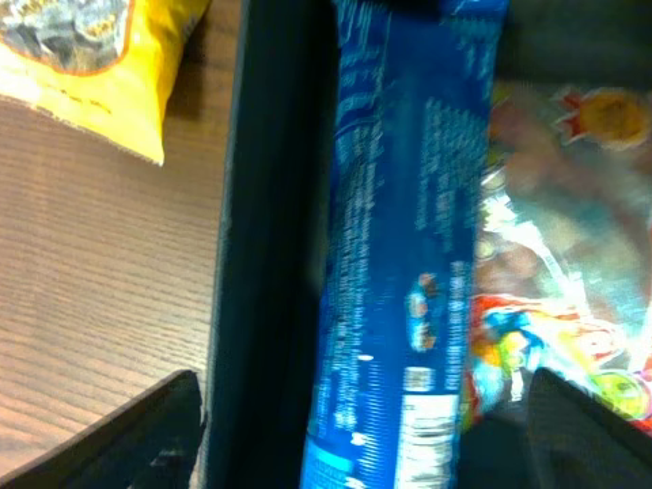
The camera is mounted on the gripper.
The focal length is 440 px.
Question: What depth would a depth sensor at the camera report for pixel (74, 75)? Use centimeters. Reply in plain English.
Answer: The camera is 17.8 centimeters from pixel (74, 75).

Question: Taking 42 centimeters as the threshold, is pixel (128, 97) beyond it from the camera? Return a boolean.
Answer: False

Question: What's the distance to pixel (57, 336) from the camera position? Use centimeters. Reply in plain English.
Answer: 23.0 centimeters, roughly.

Question: Pixel (174, 345) farther than pixel (159, 63) by? Use centimeters. Reply in plain English.
Answer: That's about 4.9 centimeters.

Question: Does pixel (603, 222) appear deeper in the image than pixel (158, 57)? Return a boolean.
Answer: False

Question: I want to know how far pixel (603, 222) is from pixel (57, 336). Use centimeters. Reply in plain English.
Answer: Close to 25.1 centimeters.

Question: How far is pixel (174, 345) away from pixel (159, 63)? Use centimeters. Reply in plain English.
Answer: About 12.5 centimeters, straight-line.

